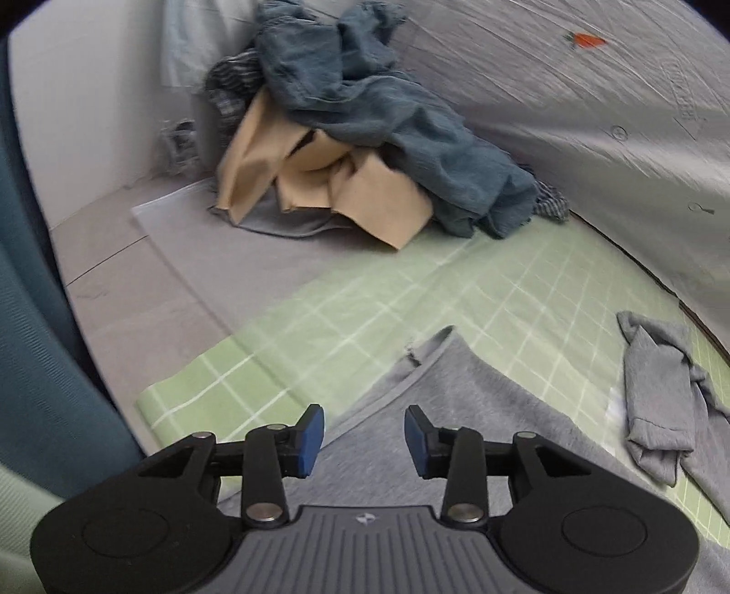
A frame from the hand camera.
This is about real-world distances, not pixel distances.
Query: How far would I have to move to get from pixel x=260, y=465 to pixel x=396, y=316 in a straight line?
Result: 21.3cm
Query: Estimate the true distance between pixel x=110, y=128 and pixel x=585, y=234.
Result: 72.9cm
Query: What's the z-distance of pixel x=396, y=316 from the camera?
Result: 27.8cm
